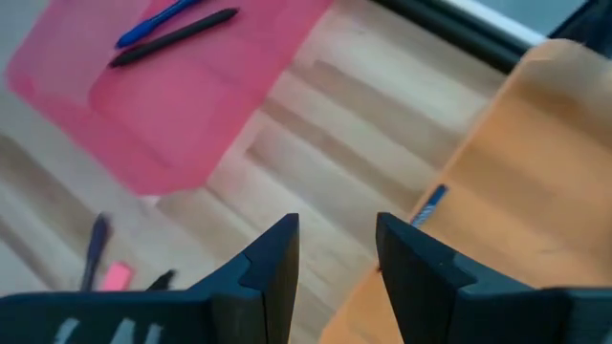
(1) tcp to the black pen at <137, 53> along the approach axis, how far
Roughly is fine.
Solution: ~0.24 m
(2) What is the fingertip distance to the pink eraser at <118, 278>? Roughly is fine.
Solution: ~0.28 m
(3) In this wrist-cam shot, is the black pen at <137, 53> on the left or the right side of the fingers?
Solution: left
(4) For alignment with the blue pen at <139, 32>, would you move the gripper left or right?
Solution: left
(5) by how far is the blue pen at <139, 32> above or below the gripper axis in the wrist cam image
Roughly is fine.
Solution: 0.08 m up
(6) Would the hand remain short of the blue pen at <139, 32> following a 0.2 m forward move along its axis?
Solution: yes
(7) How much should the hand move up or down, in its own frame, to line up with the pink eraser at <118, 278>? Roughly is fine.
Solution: 0.14 m down
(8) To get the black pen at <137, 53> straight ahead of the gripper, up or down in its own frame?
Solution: up
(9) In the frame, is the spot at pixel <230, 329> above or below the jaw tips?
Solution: below
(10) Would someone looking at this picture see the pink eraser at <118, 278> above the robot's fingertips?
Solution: no
